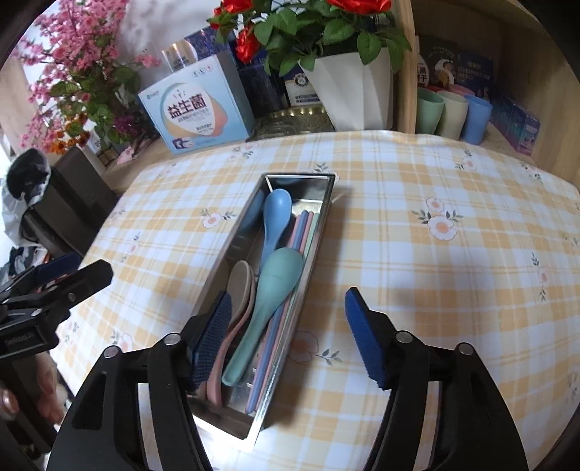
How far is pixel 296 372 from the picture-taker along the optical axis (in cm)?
17.1

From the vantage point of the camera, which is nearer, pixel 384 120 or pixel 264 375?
pixel 264 375

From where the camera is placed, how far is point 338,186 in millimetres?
296

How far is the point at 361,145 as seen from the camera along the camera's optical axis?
331 millimetres

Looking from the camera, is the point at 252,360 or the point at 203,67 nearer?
the point at 252,360

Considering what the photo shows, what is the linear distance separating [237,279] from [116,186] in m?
0.75

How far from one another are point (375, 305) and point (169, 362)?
180 millimetres

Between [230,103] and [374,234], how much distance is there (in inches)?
16.74

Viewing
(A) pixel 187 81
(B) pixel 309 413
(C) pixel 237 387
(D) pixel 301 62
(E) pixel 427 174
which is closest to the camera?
(B) pixel 309 413

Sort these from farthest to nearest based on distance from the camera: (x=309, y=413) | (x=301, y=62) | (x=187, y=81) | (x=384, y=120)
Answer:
(x=187, y=81)
(x=384, y=120)
(x=301, y=62)
(x=309, y=413)

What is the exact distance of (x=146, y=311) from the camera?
0.24 meters

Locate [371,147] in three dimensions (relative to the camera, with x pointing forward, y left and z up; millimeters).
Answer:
(321, -137, 150)

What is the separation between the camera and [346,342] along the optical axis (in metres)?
0.18

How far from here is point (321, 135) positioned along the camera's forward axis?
380 mm

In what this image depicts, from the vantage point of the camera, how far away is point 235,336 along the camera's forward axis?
195 mm

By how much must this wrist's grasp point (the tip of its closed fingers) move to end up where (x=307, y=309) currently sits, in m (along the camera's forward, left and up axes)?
(0.076, -0.019, -0.029)

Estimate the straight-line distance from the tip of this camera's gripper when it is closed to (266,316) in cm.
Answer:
7.8

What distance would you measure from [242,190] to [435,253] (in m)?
0.28

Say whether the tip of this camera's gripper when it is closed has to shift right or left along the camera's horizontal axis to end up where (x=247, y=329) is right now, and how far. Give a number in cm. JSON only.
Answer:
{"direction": "left", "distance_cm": 3.8}

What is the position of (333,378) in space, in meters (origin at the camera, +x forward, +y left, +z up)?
(0.161, -0.040, -0.117)

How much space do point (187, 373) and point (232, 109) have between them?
525 mm

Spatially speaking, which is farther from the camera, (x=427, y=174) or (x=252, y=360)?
(x=427, y=174)

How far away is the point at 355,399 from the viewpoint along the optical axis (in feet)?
0.48

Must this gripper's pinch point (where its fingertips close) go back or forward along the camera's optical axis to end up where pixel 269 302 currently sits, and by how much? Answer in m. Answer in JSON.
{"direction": "forward", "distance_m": 0.071}

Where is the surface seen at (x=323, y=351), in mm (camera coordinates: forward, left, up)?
(178, -32, -98)

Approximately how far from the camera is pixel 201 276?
25.8 centimetres

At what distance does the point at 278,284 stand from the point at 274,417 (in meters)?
0.12
